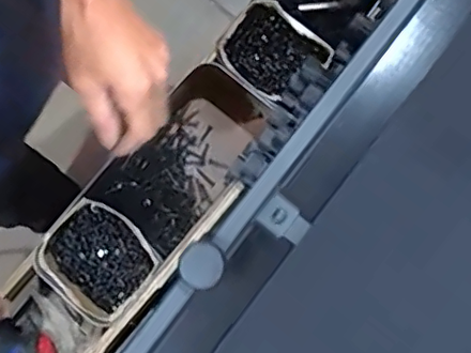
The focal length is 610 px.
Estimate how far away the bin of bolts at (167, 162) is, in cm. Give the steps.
Edges: (242, 86), (127, 220)
Physical span ≈ 21.8 cm
Span in pixels = √((242 − 127)² + (220 − 86)²) = 177 px
Distance from the camera = focal length × physical span ÷ span in pixels = 610 × 21.8 ÷ 177 = 75.1 cm
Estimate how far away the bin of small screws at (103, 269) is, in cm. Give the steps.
Edges: (57, 227), (134, 293)
Physical span ≈ 11.7 cm
Span in pixels = √((134 − 57)² + (293 − 227)²) = 101 px
Distance from the camera = focal length × physical span ÷ span in pixels = 610 × 11.7 ÷ 101 = 70.7 cm
